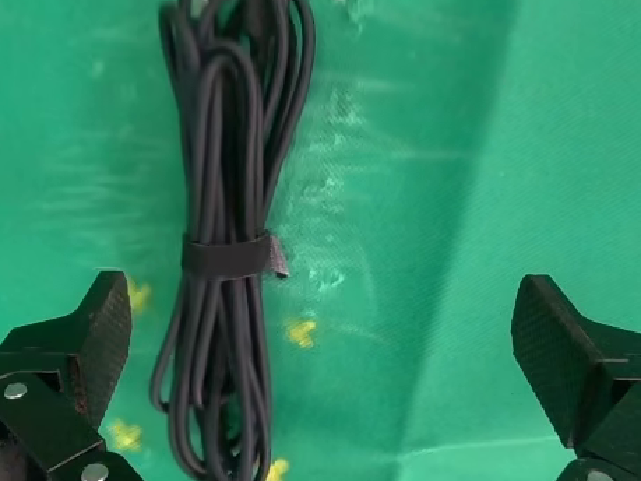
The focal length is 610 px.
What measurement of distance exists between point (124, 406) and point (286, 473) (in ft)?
0.22

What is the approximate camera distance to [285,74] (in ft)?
0.57

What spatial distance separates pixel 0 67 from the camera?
7.85 inches

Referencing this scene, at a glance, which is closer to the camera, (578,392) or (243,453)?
(578,392)

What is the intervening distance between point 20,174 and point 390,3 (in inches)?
5.42

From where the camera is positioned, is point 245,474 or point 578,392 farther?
point 245,474

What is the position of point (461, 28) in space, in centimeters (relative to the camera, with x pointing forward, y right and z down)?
(18.5, 4.2, -6.3)

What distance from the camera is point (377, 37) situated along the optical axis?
0.610ft

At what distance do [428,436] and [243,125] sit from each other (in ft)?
0.42

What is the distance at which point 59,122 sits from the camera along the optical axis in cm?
20.4

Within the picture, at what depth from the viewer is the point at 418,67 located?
188 millimetres

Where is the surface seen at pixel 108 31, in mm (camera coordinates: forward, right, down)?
(195, -69, -68)

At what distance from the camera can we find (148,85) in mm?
198

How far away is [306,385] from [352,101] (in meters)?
0.10

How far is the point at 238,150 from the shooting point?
17.2 cm

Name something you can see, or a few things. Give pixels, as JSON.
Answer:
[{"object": "data cable", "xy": [228, 274]}]

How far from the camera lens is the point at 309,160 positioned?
0.642 ft

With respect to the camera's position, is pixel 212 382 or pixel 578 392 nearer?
pixel 578 392
